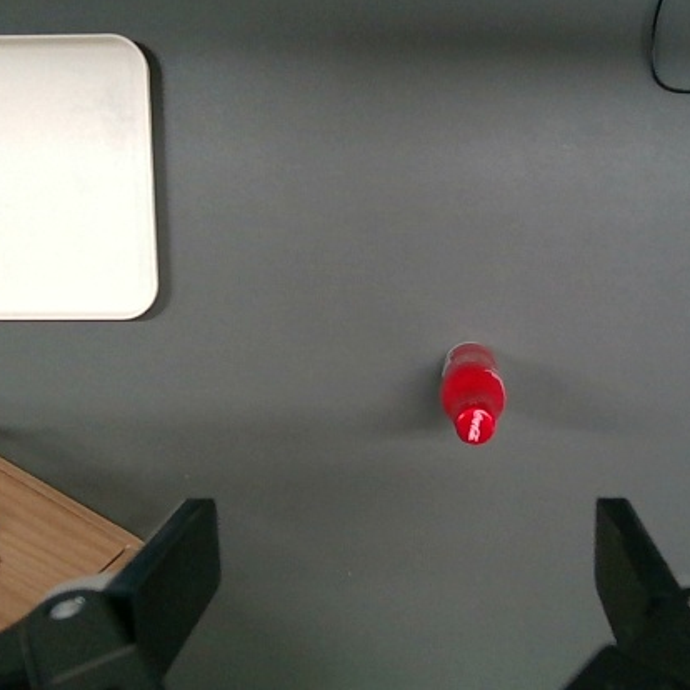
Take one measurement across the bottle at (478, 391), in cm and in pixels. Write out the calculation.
Real size ≈ 5.2 cm
Edge pixels: (442, 404), (502, 383)
Size in pixels = √((502 - 442)² + (404 - 383)²) = 64 px
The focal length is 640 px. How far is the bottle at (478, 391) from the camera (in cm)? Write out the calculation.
Distance = focal length · real size / size in pixels = 640 · 5.2 / 64 = 52.0 cm
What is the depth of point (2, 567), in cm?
52.3
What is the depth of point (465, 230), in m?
0.62
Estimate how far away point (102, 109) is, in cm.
60.8
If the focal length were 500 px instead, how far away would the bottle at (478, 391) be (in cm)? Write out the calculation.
Distance = focal length · real size / size in pixels = 500 · 5.2 / 64 = 40.6 cm
